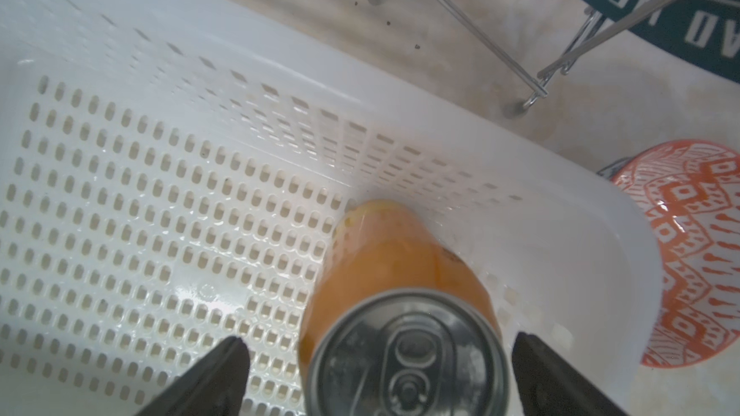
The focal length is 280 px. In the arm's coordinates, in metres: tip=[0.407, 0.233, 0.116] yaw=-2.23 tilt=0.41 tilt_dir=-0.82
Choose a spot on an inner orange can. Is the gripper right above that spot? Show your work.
Inner orange can: at (399, 260)
Spot straight below the gripper: (384, 337)
Gap right in the image: about 0.005 m
Gap up in the image: about 0.025 m
Image right, in the arm's axes = (cos(yaw), sin(yaw)) = (cos(-2.23), sin(-2.23)) = (-0.612, -0.790)
Image up, in the arm's axes = (-sin(yaw), cos(yaw)) = (0.790, -0.612)
Move = gap right * image right + gap up * image up = 0.005 * (-0.612, -0.790) + 0.025 * (0.790, -0.612) = (0.017, -0.019) m
Target = tip + move = (0.407, 0.233) + (0.017, -0.019) = (0.424, 0.214) m
Distance to move = sqrt(0.017^2 + (-0.019)^2) = 0.025 m
Lined up (within 0.02 m)? 0.025 >= 0.02, so no
